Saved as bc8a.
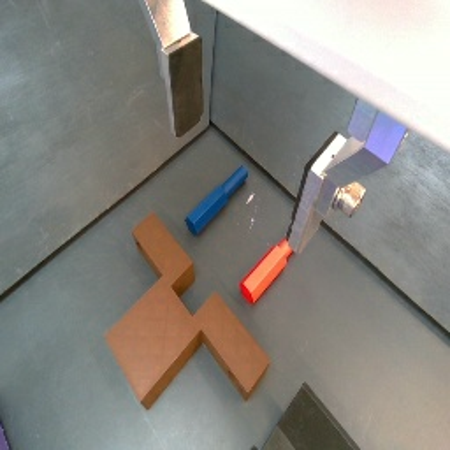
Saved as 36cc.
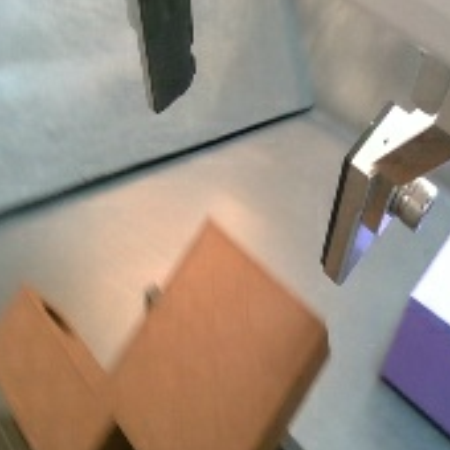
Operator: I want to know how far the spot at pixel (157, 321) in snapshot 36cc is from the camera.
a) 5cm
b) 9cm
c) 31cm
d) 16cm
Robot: d) 16cm
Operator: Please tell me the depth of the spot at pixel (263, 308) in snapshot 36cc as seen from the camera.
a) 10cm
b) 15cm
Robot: b) 15cm
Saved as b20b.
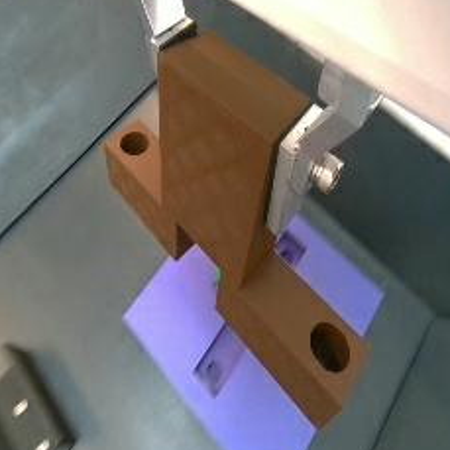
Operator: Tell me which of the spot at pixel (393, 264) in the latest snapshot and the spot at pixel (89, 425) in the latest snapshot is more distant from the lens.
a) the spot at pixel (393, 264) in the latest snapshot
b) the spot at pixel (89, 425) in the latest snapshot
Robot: a) the spot at pixel (393, 264) in the latest snapshot
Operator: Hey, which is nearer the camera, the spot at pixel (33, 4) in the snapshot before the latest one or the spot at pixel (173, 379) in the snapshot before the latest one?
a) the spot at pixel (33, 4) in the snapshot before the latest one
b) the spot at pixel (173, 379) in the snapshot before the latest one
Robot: b) the spot at pixel (173, 379) in the snapshot before the latest one
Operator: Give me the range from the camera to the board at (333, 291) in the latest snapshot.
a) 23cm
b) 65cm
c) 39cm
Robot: c) 39cm
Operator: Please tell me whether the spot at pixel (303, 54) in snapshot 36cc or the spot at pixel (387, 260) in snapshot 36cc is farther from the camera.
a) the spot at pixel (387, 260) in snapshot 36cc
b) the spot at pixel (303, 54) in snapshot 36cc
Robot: b) the spot at pixel (303, 54) in snapshot 36cc
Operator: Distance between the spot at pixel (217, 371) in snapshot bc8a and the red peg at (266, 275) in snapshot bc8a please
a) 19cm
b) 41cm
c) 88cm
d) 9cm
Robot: d) 9cm
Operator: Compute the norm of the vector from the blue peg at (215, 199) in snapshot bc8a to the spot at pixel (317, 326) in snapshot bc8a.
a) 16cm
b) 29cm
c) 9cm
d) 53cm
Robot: a) 16cm
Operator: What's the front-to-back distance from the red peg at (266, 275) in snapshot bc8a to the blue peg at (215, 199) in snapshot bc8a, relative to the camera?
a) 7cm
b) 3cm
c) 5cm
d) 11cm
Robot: c) 5cm
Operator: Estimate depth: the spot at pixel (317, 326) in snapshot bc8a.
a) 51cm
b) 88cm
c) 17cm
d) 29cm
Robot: d) 29cm
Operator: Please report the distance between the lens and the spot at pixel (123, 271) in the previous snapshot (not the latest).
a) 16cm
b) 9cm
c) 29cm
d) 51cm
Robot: c) 29cm
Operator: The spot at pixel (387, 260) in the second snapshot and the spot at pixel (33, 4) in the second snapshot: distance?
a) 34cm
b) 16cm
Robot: a) 34cm
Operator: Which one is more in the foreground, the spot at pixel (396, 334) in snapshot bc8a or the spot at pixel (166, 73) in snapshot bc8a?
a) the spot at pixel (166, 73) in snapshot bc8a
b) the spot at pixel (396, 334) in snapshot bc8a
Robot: a) the spot at pixel (166, 73) in snapshot bc8a
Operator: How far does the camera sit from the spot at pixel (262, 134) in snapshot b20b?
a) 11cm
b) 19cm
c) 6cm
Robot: a) 11cm
